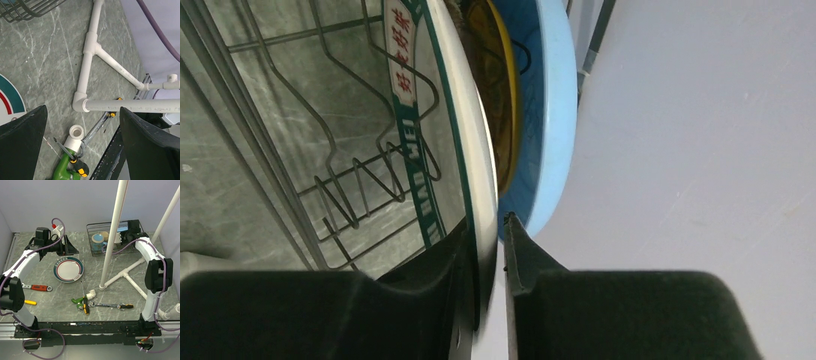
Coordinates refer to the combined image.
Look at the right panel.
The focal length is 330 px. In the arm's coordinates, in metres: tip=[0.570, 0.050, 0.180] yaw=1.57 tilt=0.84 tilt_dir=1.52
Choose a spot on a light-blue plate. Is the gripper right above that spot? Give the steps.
Light-blue plate: at (551, 112)
Where the gripper would land: (313, 78)
Error right in the image ~ 0.051 m
Error up in the image ~ 0.026 m (measured parallel to the ground, though from here the point appears below the landing spot)
Image right, in the arm's axes = (cos(yaw), sin(yaw)) = (cos(1.57), sin(1.57)) = (0.001, 1.000)
Image up, in the arm's axes = (-sin(yaw), cos(yaw)) = (-1.000, 0.001)
Move = error right * image right + error up * image up = 0.051 * (0.001, 1.000) + 0.026 * (-1.000, 0.001) = (-0.026, 0.051) m
Target = tip + move = (0.570, 0.050) + (-0.026, 0.051) = (0.544, 0.101) m
Length of the move = sqrt((-0.026)**2 + 0.051**2) = 0.057 m
Lined up (within 0.02 m)? 0.057 >= 0.02, so no
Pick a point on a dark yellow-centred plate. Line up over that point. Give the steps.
Dark yellow-centred plate: at (501, 97)
Where the gripper would land: (313, 78)
Error right in the image ~ 0.057 m
Error up in the image ~ 0.012 m (measured parallel to the ground, though from here the point appears below the landing spot)
Image right, in the arm's axes = (cos(yaw), sin(yaw)) = (cos(1.57), sin(1.57)) = (0.001, 1.000)
Image up, in the arm's axes = (-sin(yaw), cos(yaw)) = (-1.000, 0.001)
Move = error right * image right + error up * image up = 0.057 * (0.001, 1.000) + 0.012 * (-1.000, 0.001) = (-0.012, 0.057) m
Target = tip + move = (0.570, 0.050) + (-0.012, 0.057) = (0.558, 0.107) m
Length of the move = sqrt((-0.012)**2 + 0.057**2) = 0.058 m
Lined up before moving (within 0.02 m)? 0.058 >= 0.02, so no
